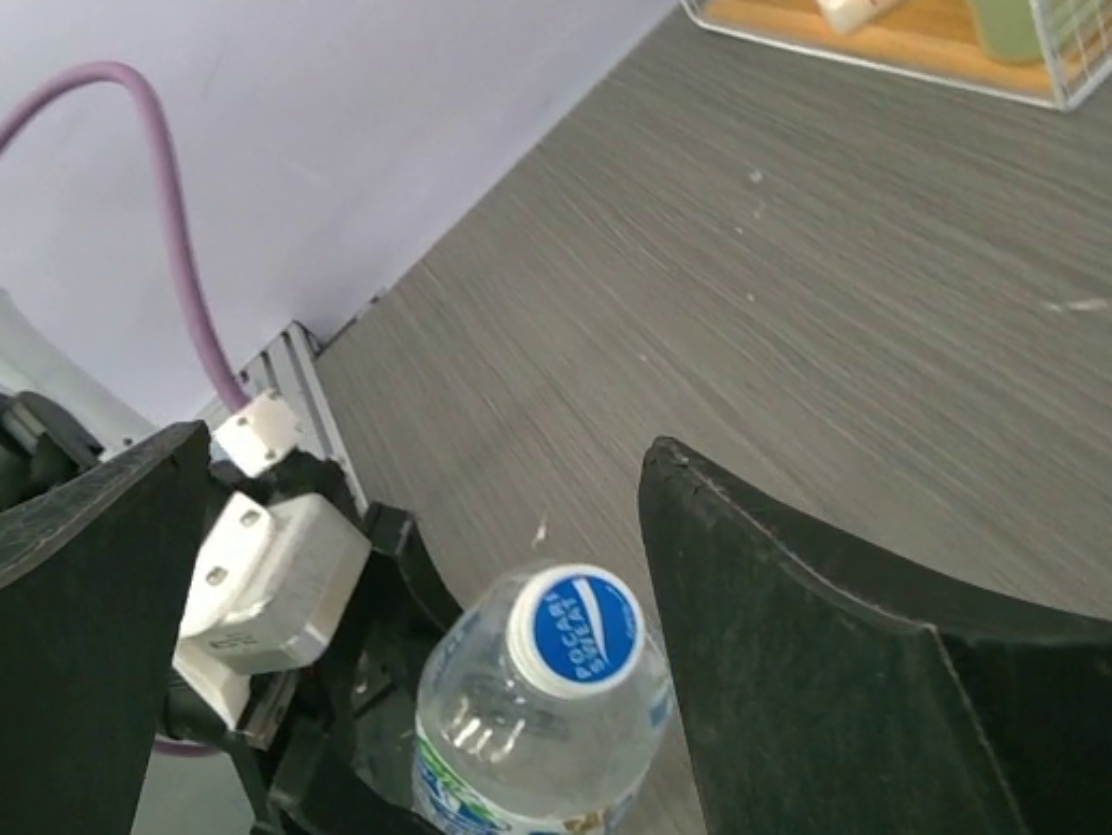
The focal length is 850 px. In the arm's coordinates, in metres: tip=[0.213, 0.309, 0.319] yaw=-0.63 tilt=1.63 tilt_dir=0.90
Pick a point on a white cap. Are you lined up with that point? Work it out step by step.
White cap: pixel (577, 633)
Going straight down, the gripper lands at: (899, 831)
Error right in the picture ≈ -0.015 m
Error up in the picture ≈ 0.000 m
Picture right, in the arm's axes = (cos(yaw), sin(yaw)) = (cos(-0.63), sin(-0.63)) = (0.808, -0.589)
Picture up, in the arm's axes = (-sin(yaw), cos(yaw)) = (0.589, 0.808)
Move = error right × picture right + error up × picture up = -0.015 × (0.808, -0.589) + 0.000 × (0.589, 0.808) = (-0.012, 0.009) m
Target = tip + move = (0.213, 0.309) + (-0.012, 0.009) = (0.201, 0.318) m
Length of the move = √((-0.012)² + 0.009²) = 0.015 m
Lined up (within 0.02 m)? 0.015 < 0.02, so yes
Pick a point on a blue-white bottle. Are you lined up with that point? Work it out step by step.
Blue-white bottle: pixel (545, 694)
Going straight down, the gripper lands at: (899, 831)
Error right in the picture ≈ -0.027 m
Error up in the picture ≈ -0.010 m, after correcting for the viewing angle (in raw pixels, the point is above the landing spot)
Picture right, in the arm's axes = (cos(yaw), sin(yaw)) = (cos(-0.63), sin(-0.63)) = (0.808, -0.589)
Picture up, in the arm's axes = (-sin(yaw), cos(yaw)) = (0.589, 0.808)
Move = error right × picture right + error up × picture up = -0.027 × (0.808, -0.589) + (-0.010) × (0.589, 0.808) = (-0.028, 0.008) m
Target = tip + move = (0.213, 0.309) + (-0.028, 0.008) = (0.185, 0.317) m
Length of the move = √((-0.028)² + 0.008²) = 0.029 m
Lined up (within 0.02 m)? 0.029 ≥ 0.02, so no
